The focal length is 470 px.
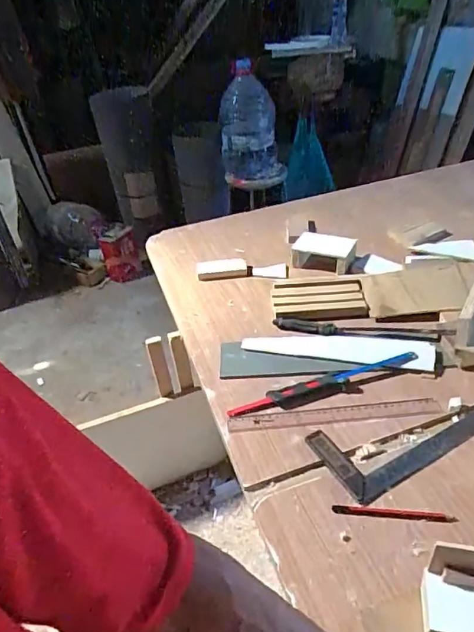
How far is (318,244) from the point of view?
1001 mm

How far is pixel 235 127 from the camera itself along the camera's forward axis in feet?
7.20

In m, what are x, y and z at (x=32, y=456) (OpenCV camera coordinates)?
(-0.101, 0.069, 0.232)

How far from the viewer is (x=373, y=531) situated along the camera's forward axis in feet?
1.78

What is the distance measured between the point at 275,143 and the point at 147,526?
7.206 feet

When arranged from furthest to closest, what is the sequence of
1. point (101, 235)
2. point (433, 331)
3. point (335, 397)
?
1. point (101, 235)
2. point (433, 331)
3. point (335, 397)

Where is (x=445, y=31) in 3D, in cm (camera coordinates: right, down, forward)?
(97.3, -132.3, 218.6)

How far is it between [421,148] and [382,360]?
7.454ft

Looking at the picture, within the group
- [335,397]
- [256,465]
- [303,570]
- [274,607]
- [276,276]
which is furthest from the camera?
[276,276]

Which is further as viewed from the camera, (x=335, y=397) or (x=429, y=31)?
(x=429, y=31)

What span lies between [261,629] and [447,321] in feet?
2.05

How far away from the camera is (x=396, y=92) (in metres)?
2.36

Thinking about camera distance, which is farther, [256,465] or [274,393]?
[274,393]

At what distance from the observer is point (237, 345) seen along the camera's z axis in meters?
0.81

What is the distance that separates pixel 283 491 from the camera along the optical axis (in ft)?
1.96

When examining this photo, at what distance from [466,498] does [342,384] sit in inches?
8.90

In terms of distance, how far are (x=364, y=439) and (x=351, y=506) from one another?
0.347 ft

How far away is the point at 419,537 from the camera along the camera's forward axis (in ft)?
1.75

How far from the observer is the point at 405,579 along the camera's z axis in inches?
19.56

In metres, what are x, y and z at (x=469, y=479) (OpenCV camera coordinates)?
(0.292, 0.206, 0.589)

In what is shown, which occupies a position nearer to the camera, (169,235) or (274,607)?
(274,607)

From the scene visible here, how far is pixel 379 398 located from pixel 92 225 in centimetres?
222.1

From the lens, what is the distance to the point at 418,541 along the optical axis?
0.53m
